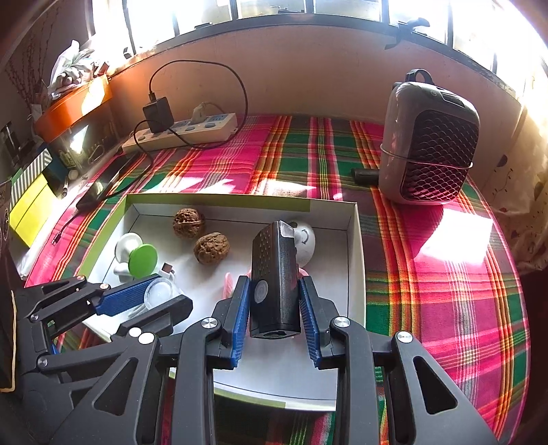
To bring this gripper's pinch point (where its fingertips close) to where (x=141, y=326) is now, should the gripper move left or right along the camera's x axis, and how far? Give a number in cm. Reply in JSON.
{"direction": "left", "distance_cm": 7.4}

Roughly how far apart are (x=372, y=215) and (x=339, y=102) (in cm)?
27.3

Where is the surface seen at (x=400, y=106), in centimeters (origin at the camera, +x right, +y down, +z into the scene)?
(10.9, -10.5, 13.3)

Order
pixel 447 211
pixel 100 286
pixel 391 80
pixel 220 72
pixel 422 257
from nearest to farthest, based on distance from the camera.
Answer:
1. pixel 100 286
2. pixel 422 257
3. pixel 447 211
4. pixel 391 80
5. pixel 220 72

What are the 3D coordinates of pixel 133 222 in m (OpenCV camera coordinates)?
(-0.166, -0.008, 0.212)

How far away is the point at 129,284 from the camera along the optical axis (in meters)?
0.118

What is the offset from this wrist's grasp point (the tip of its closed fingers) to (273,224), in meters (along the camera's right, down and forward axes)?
(-0.001, -0.039, -0.005)

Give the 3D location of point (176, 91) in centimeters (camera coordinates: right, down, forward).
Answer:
(-22.0, -31.4, 36.9)

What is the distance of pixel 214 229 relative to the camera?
0.196 m

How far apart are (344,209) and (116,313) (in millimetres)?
189

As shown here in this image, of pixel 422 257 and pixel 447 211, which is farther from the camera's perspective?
pixel 447 211

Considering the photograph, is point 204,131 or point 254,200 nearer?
point 254,200

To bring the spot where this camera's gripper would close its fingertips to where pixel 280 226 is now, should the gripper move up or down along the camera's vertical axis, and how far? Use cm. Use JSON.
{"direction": "up", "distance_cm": 3.8}

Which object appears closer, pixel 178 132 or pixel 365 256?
pixel 365 256

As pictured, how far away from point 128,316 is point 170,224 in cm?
10.6

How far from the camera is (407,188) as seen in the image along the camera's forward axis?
6.87 inches

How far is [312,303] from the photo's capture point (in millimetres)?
91

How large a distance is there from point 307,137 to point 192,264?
0.256 m

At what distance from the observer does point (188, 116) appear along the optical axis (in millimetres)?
413

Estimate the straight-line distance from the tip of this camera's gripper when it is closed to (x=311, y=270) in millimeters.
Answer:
44

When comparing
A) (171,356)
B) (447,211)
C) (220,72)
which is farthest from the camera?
(220,72)

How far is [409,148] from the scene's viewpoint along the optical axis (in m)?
0.146

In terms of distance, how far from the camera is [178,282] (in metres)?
0.164

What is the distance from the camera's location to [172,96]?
376 mm

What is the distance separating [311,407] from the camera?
7.7 cm

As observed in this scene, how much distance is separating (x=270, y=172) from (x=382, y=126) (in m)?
0.271

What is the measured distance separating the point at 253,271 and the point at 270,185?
13.2cm
